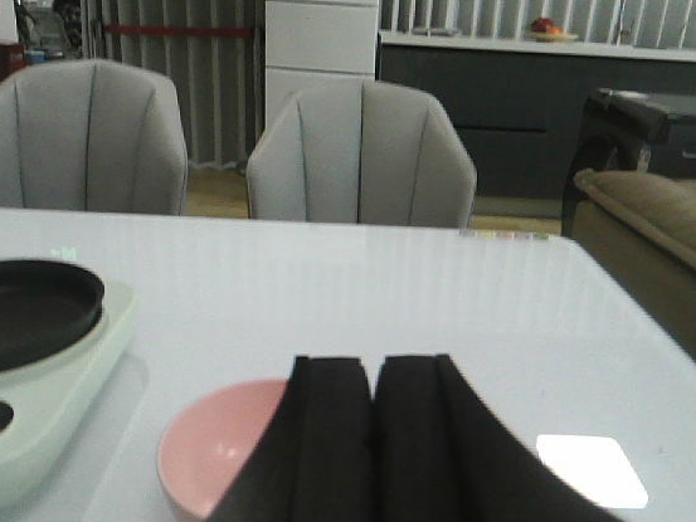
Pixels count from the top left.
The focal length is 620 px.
Q1. How far is the point at (x=140, y=281) from where the picture was taken?
A1. 725 millimeters

Q2. How far is the point at (x=342, y=459) from where the picture was taken?
A2. 85 millimeters

Q3. How far is the point at (x=491, y=239) from where the picture was taken?
A3. 916 millimeters

Q4. How far is the point at (x=471, y=434) from where the picture was taken?
A4. 87 millimeters

Q5. How far is the point at (x=686, y=511) from where the picture was taken?
A5. 431 millimeters

